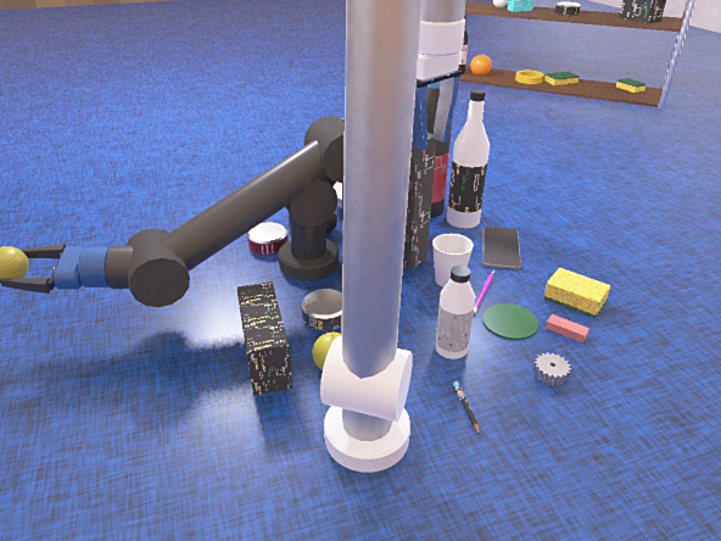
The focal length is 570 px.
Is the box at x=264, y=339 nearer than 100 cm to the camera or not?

yes

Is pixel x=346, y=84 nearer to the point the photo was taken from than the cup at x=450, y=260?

yes

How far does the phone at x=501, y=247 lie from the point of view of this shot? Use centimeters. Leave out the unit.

121.0

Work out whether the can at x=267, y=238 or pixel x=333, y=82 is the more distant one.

pixel x=333, y=82

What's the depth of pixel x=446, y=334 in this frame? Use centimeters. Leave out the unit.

91.7

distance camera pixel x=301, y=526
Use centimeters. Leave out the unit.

69.6

